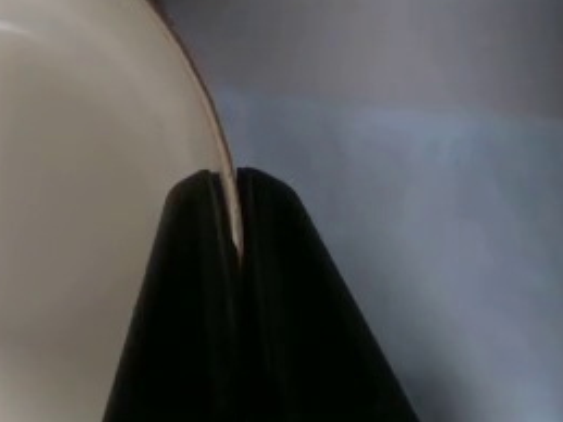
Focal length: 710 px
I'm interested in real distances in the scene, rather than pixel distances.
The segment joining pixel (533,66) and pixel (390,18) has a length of 0.12 m.
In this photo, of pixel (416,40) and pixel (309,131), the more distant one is pixel (309,131).
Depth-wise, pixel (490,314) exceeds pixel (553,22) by 0.12 m.
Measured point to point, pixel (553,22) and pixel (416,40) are 0.11 m apart.
